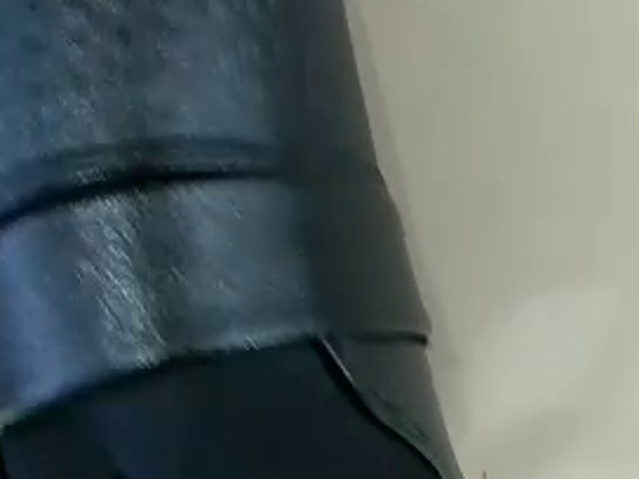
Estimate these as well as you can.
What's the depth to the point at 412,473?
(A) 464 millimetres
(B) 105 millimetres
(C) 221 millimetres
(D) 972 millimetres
(B)
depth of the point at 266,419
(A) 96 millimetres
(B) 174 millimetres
(A)
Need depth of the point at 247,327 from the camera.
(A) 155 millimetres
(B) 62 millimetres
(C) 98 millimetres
(C)
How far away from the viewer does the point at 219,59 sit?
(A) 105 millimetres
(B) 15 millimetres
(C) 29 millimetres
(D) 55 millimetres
(A)
